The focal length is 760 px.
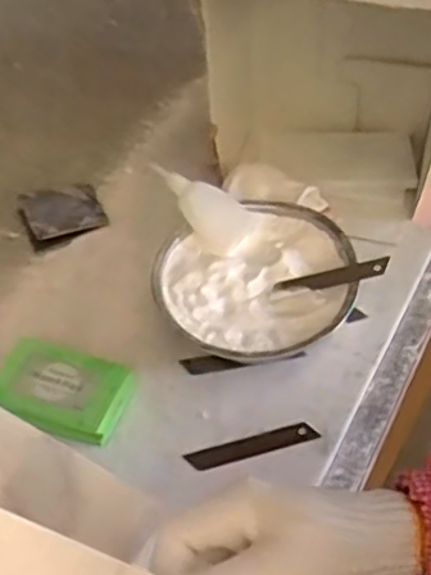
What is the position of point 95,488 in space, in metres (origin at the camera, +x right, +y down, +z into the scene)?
(-0.069, 0.116, 0.448)

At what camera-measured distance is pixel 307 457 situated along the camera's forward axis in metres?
0.570

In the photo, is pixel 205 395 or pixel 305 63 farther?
pixel 305 63

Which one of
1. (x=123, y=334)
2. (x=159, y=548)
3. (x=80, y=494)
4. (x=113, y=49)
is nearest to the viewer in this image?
(x=159, y=548)

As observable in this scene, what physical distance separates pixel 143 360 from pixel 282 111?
32.8cm

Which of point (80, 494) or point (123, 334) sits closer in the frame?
point (80, 494)

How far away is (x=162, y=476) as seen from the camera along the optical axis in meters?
0.566

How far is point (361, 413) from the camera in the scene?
599 mm

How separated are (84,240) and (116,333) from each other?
11.4 centimetres

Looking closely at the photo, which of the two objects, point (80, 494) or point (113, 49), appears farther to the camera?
point (113, 49)

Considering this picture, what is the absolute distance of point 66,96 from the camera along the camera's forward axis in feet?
2.955

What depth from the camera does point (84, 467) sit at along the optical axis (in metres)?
0.457

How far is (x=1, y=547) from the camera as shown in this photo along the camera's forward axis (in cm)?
34.6

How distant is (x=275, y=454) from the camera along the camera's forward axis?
0.573 metres

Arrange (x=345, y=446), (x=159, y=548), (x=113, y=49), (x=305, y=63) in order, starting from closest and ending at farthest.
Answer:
(x=159, y=548)
(x=345, y=446)
(x=305, y=63)
(x=113, y=49)

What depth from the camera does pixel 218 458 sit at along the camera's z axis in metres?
0.577

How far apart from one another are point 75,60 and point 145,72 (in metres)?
0.093

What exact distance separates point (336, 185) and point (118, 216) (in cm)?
21.2

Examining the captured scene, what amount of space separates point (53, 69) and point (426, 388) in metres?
1.063

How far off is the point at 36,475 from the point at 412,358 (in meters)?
0.335

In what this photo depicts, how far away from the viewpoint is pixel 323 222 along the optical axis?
66.2cm

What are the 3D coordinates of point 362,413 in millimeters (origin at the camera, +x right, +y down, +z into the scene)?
(117, 101, 600)

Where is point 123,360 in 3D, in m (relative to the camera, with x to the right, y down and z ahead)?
(-0.075, 0.061, 0.644)
